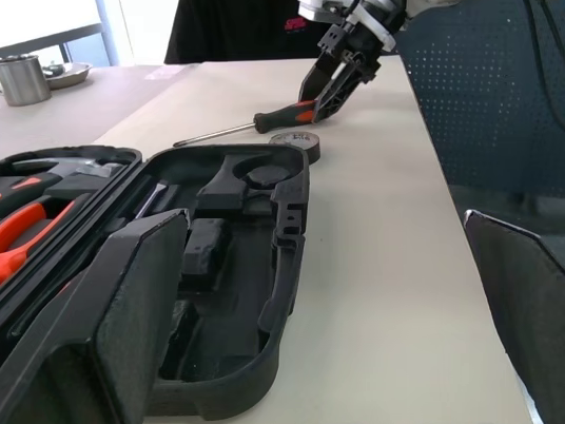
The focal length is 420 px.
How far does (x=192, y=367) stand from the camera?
7.66 inches

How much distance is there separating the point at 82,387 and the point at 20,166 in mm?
387

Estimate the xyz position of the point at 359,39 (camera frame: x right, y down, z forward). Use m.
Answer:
(0.081, -0.181, 0.430)

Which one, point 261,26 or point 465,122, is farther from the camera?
point 465,122

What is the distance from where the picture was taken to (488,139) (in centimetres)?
117.3

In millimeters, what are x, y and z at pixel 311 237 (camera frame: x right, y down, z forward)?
(20, 18, 290)

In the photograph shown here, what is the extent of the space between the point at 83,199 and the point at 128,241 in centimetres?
25.6

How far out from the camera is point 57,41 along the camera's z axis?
1.24 meters

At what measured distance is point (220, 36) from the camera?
0.95 m

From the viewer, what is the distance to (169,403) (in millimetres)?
167

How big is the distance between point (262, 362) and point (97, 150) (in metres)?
0.29

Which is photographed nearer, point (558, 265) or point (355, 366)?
point (558, 265)

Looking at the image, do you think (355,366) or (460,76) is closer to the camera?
(355,366)

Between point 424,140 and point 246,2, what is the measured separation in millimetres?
665

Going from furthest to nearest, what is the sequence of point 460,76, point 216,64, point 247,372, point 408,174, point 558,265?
point 460,76
point 216,64
point 408,174
point 247,372
point 558,265

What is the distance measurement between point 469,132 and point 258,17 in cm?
67.9

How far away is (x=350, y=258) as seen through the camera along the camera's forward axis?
26.8cm

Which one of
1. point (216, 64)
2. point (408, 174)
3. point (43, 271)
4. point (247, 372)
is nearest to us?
point (247, 372)

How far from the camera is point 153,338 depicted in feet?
0.26

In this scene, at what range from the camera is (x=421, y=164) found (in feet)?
1.24

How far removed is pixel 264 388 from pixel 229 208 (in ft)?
0.48

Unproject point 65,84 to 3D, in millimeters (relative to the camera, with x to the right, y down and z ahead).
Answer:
(-396, -233, 763)

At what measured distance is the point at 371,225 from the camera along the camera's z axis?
299mm
